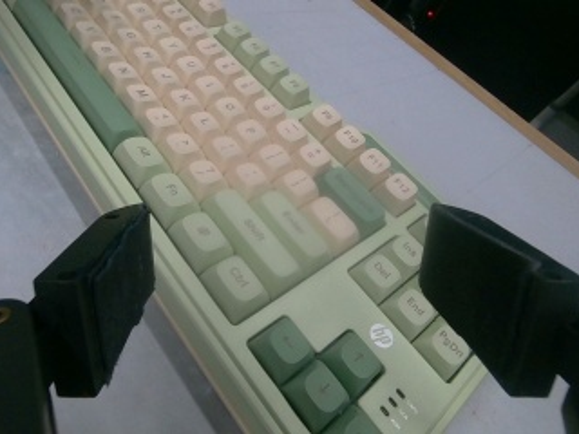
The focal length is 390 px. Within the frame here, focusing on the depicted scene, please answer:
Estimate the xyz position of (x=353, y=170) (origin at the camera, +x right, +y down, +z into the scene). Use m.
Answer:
(0.033, -0.024, 0.209)

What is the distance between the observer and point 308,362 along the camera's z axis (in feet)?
0.46

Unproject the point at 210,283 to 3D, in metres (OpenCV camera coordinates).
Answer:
(-0.030, 0.025, 0.145)

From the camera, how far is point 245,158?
0.19 metres

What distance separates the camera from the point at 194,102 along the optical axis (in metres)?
0.20

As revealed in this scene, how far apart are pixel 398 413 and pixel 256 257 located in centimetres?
7.6

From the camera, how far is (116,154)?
0.548ft

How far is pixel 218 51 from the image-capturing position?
0.23m

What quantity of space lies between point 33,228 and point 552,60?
1.73m

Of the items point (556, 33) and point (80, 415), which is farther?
point (556, 33)

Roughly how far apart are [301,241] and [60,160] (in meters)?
0.12

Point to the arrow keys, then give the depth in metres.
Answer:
(317, 366), 0.138 metres

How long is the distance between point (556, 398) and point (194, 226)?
202 mm

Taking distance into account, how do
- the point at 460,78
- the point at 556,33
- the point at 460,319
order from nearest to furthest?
the point at 460,319
the point at 460,78
the point at 556,33

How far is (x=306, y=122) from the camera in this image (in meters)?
0.22

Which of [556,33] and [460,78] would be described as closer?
[460,78]

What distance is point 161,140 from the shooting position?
177 mm

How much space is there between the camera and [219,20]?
0.838ft
